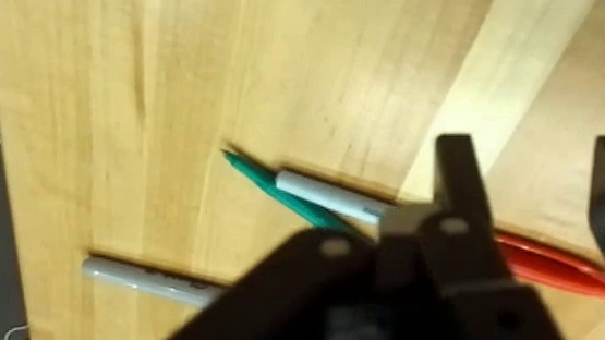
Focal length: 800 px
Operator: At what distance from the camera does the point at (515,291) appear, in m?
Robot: 0.100 meters
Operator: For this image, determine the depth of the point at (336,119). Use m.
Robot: 0.300 meters
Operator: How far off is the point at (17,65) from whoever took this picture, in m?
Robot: 0.339 meters
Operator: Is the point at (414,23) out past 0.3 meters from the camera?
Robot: no
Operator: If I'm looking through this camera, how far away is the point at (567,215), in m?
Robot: 0.299 meters
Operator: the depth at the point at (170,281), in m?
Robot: 0.430 meters
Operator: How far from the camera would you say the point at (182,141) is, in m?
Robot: 0.341 meters
